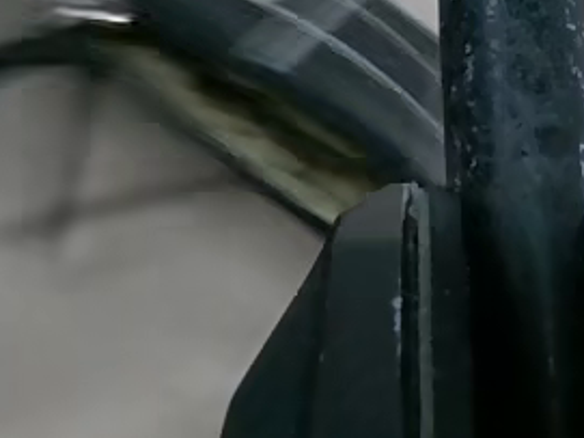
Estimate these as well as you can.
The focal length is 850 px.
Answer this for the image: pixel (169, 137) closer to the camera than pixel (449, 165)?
no
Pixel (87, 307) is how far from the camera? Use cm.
19.9 cm
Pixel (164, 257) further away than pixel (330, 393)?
yes
